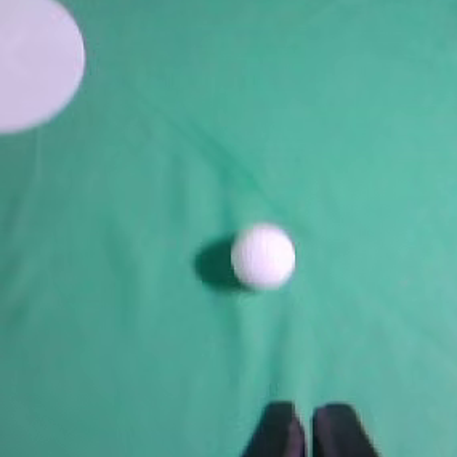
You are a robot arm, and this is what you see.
Operator: Compared to 9.6 centimeters, is the small dimpled white golf ball wider?
Robot: no
Operator: Estimate how far from the lens the small dimpled white golf ball is.
Robot: 49.6 centimeters
Operator: Depth estimate for the round white plate, please.
Robot: 59.7 centimeters
